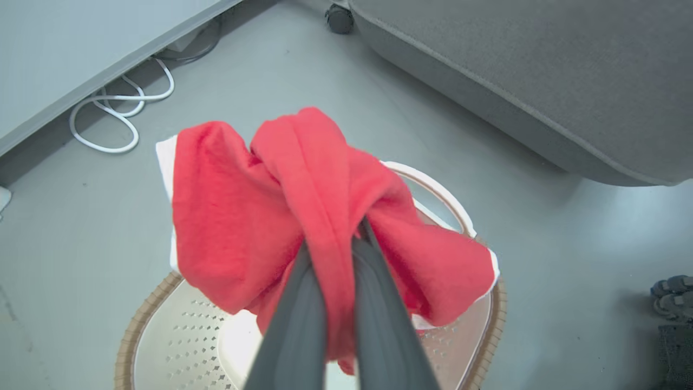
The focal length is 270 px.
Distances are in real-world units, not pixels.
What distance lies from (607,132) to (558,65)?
0.330 feet

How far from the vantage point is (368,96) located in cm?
51.0

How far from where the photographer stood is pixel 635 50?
0.234 m

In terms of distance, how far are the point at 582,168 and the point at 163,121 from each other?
671 mm

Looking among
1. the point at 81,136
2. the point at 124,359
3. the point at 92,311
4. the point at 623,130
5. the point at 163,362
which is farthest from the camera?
the point at 81,136

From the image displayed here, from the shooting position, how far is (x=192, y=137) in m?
0.122

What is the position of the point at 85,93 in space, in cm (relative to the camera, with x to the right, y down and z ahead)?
(-41.3, -14.8, 40.1)

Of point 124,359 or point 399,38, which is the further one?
point 399,38

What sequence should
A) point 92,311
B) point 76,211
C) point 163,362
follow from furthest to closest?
point 76,211
point 92,311
point 163,362

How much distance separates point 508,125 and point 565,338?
1.006 ft

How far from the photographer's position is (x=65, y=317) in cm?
32.7

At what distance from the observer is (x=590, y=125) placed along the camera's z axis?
30.4 centimetres

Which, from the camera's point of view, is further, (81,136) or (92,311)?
(81,136)

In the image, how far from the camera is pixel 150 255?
0.367 metres

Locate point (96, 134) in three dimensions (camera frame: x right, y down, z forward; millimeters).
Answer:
(-434, -91, 445)

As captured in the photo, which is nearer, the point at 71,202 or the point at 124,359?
the point at 124,359

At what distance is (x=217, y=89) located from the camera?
1.647 ft

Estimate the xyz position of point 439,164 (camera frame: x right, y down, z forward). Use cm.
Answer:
(16.1, -3.8, 45.1)

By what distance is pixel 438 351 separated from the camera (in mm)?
247

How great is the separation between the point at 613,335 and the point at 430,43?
1.575 ft

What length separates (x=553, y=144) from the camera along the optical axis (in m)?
0.365

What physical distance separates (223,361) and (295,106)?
1.324ft

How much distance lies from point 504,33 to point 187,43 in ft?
1.852
